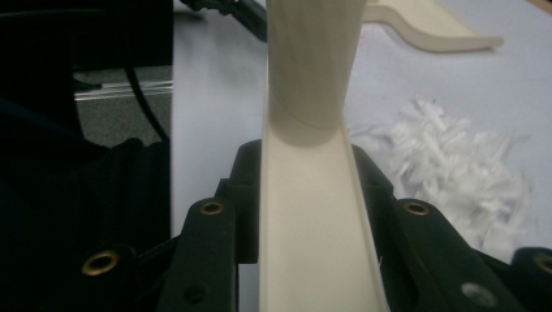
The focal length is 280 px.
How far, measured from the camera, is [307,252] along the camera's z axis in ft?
0.227

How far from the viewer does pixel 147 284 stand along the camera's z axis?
6.4 centimetres

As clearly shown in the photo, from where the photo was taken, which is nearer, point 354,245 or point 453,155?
point 354,245

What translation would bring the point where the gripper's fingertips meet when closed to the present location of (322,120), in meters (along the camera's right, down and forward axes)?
(0.006, -0.018, -0.021)

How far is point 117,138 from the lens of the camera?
1.055 meters

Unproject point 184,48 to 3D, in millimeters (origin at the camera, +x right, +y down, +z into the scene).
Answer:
(-91, -106, 280)

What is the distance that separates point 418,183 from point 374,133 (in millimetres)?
51

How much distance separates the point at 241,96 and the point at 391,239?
19.0cm

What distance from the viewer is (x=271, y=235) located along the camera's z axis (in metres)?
0.072

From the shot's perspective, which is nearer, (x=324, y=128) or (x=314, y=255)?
(x=314, y=255)

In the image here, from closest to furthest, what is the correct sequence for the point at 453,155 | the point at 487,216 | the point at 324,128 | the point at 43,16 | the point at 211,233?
the point at 211,233 < the point at 324,128 < the point at 487,216 < the point at 453,155 < the point at 43,16

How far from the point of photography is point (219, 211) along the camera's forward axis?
7.1 centimetres

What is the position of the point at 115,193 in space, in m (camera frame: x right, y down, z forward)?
(-0.128, 0.030, 0.225)

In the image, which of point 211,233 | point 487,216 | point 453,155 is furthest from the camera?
point 453,155

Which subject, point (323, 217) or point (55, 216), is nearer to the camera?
point (323, 217)

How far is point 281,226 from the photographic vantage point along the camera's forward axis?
0.074 meters

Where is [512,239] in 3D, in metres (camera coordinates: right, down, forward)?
(0.140, 0.050, 0.167)

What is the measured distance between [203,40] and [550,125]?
32.2 cm

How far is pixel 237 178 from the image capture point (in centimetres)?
8.4

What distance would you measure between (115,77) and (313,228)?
57.45 inches

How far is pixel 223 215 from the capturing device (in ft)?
0.228

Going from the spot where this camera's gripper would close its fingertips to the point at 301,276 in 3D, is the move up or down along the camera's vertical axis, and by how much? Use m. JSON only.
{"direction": "down", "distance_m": 0.021}

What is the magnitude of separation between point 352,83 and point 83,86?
1.316 m

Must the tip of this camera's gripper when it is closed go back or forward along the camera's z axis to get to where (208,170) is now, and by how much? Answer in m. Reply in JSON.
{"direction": "forward", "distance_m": 0.076}

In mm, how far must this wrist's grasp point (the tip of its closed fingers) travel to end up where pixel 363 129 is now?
126

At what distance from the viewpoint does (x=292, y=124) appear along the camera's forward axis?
0.093 metres

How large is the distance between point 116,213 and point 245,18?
182mm
